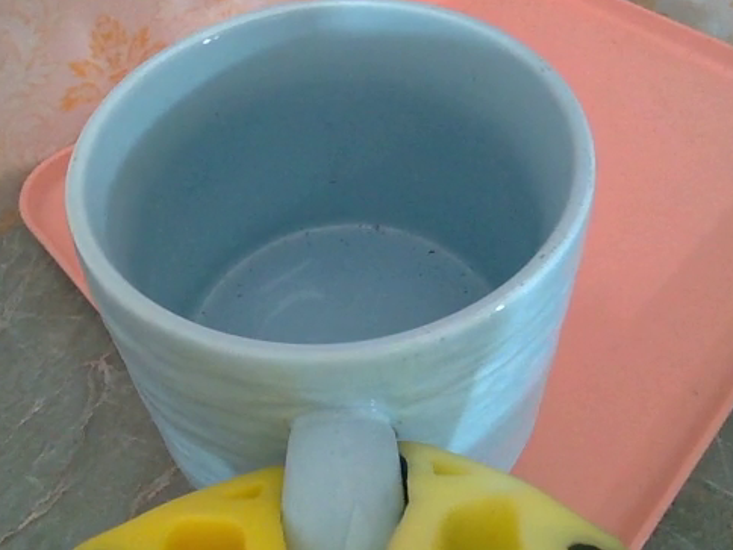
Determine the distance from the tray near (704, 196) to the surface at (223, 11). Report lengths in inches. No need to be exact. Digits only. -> 10
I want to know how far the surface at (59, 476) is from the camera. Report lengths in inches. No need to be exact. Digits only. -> 7
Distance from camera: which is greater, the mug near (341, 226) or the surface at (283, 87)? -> mug near (341, 226)
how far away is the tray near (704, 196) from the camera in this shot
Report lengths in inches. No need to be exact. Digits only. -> 12
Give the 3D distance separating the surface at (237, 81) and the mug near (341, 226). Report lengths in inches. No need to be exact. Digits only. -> 2
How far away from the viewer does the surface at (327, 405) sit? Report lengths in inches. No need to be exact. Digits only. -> 3
